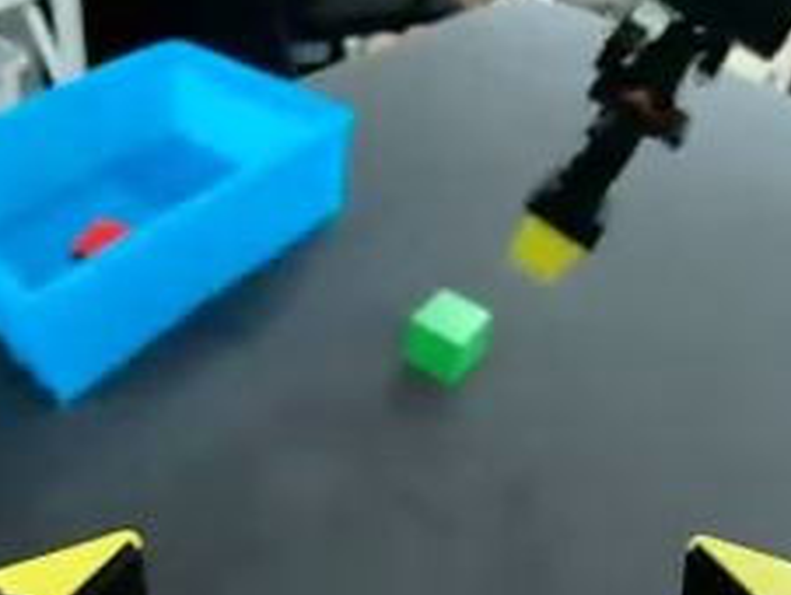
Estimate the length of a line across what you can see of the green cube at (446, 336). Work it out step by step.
True span ≈ 4.4 cm
Edges: (424, 373), (469, 298)
Apparent span = √((469 - 424)² + (373 - 298)²) = 87 px
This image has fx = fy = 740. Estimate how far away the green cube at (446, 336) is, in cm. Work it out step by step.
Depth = focal length × true span / apparent span = 740 × 4.4 / 87 = 37.4 cm
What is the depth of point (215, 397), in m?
0.345
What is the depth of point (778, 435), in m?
0.364
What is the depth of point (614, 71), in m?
0.219
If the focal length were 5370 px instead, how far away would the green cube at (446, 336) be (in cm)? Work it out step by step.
Depth = focal length × true span / apparent span = 5370 × 4.4 / 87 = 271.6 cm
